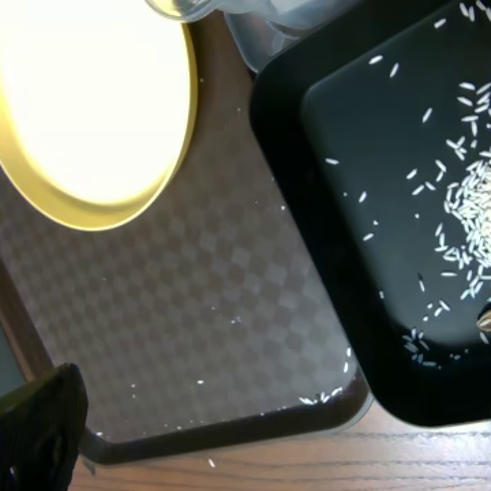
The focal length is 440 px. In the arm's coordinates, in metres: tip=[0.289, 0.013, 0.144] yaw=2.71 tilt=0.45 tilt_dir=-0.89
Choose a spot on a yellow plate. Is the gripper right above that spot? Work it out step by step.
Yellow plate: pixel (86, 68)
Spot straight below the gripper: (404, 247)
Offset right in the image ≈ -0.212 m
Offset up in the image ≈ 0.101 m
Image right, in the arm's axes = (cos(yaw), sin(yaw)) = (cos(2.71), sin(2.71)) = (-0.908, 0.418)
Image up, in the arm's axes = (-sin(yaw), cos(yaw)) = (-0.418, -0.908)
Move = offset right × image right + offset up × image up = -0.212 × (-0.908, 0.418) + 0.101 × (-0.418, -0.908) = (0.150, -0.180) m
New position = tip + move = (0.289, 0.013) + (0.150, -0.180) = (0.439, -0.167) m
Length of the move = √(0.150² + (-0.180)²) = 0.234 m
Lined up (within 0.02 m)? 0.234 ≥ 0.02, so no
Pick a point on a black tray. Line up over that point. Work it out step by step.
Black tray: pixel (334, 111)
Spot straight below the gripper: (404, 247)
Offset right in the image ≈ -0.040 m
Offset up in the image ≈ 0.070 m
Image right, in the arm's axes = (cos(yaw), sin(yaw)) = (cos(2.71), sin(2.71)) = (-0.908, 0.418)
Image up, in the arm's axes = (-sin(yaw), cos(yaw)) = (-0.418, -0.908)
Move = offset right × image right + offset up × image up = -0.040 × (-0.908, 0.418) + 0.070 × (-0.418, -0.908) = (0.007, -0.080) m
New position = tip + move = (0.289, 0.013) + (0.007, -0.080) = (0.296, -0.067) m
Length of the move = √(0.007² + (-0.080)²) = 0.080 m
Lined up before moving (within 0.02 m)? 0.080 ≥ 0.02, so no
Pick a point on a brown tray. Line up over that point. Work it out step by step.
Brown tray: pixel (173, 300)
Spot straight below the gripper: (404, 247)
Offset right in the image ≈ -0.153 m
Offset up in the image ≈ -0.054 m
Image right, in the arm's axes = (cos(yaw), sin(yaw)) = (cos(2.71), sin(2.71)) = (-0.908, 0.418)
Image up, in the arm's axes = (-sin(yaw), cos(yaw)) = (-0.418, -0.908)
Move = offset right × image right + offset up × image up = -0.153 × (-0.908, 0.418) + (-0.054) × (-0.418, -0.908) = (0.161, -0.015) m
New position = tip + move = (0.289, 0.013) + (0.161, -0.015) = (0.450, -0.002) m
Length of the move = √(0.161² + (-0.015)²) = 0.162 m
Lined up before moving (within 0.02 m)? 0.162 ≥ 0.02, so no
